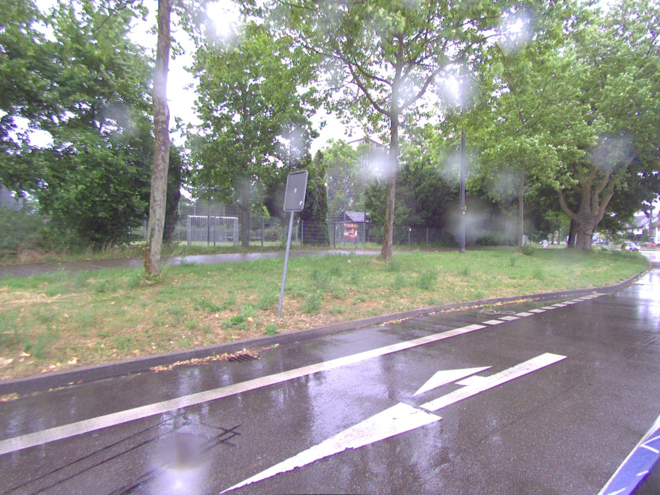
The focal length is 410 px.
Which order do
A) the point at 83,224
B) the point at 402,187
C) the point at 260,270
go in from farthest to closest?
1. the point at 402,187
2. the point at 83,224
3. the point at 260,270

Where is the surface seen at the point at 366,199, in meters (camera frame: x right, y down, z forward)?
(2.70, -3.37, 29.84)

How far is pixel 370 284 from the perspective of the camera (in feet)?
32.8

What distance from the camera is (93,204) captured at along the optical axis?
45.3ft

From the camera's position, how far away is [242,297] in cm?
775

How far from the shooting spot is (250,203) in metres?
21.4

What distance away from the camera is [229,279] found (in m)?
9.22

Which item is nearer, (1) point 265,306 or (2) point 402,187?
(1) point 265,306

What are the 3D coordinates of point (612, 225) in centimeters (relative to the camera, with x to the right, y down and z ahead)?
(2647, -204, 3861)

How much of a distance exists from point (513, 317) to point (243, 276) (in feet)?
19.6

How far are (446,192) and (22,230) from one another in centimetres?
2563

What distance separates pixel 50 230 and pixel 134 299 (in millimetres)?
8729

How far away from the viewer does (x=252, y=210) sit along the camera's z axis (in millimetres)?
22031

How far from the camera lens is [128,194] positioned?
14.6 m

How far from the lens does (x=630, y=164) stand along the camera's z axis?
92.6ft

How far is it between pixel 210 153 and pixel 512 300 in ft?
56.8

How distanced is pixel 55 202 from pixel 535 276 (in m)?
16.3

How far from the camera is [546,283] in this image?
13.0m

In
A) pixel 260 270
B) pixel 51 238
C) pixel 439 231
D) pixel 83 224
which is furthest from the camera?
pixel 439 231

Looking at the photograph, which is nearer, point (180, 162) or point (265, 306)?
point (265, 306)

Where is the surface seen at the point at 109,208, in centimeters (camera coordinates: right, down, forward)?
(-758, -131, 1403)

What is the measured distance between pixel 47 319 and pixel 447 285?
8.85 m
